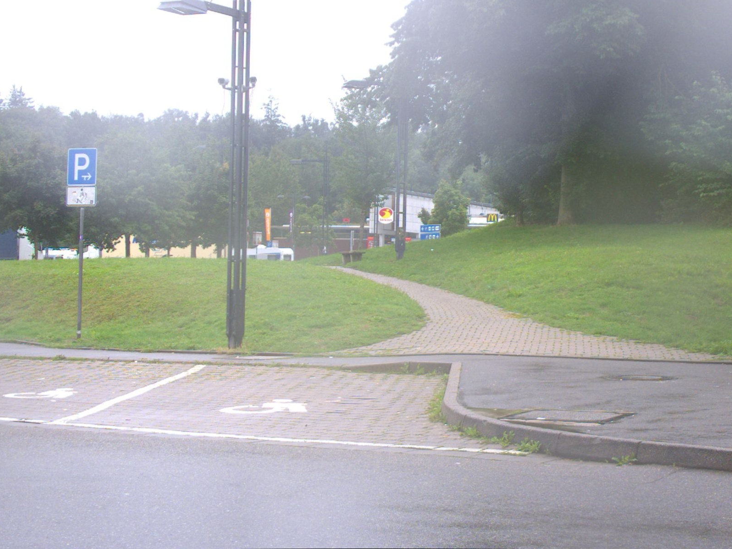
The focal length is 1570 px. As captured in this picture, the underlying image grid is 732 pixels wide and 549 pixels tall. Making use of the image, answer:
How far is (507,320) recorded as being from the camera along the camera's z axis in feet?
84.6

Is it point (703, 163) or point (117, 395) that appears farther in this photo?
point (703, 163)

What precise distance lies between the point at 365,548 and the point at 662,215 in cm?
4220

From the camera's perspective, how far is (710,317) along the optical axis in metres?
26.8

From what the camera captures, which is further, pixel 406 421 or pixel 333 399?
pixel 333 399

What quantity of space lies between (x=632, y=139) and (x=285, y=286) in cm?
2118

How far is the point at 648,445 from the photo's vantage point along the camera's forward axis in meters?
11.4

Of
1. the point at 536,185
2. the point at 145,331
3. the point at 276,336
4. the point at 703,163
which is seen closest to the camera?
the point at 276,336

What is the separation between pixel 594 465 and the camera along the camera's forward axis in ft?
38.2

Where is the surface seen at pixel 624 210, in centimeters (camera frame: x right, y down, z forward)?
(837, -207, 5078)

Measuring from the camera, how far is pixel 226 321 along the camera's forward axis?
26245mm

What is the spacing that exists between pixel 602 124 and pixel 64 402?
3099 centimetres

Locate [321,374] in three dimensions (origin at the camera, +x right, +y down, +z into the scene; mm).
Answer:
(-549, 1221, 19329)

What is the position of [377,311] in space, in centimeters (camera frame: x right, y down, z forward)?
(18, 61, 2595)

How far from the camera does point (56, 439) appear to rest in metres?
13.2

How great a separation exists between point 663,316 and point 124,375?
34.2 ft

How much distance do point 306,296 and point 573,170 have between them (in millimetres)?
24560

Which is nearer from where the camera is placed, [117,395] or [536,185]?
[117,395]

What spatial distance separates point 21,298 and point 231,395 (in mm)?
14126

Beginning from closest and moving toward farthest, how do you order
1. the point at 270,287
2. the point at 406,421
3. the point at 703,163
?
the point at 406,421 < the point at 270,287 < the point at 703,163

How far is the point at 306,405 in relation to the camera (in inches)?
639

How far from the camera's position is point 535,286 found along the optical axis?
31373mm

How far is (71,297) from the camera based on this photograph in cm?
2941
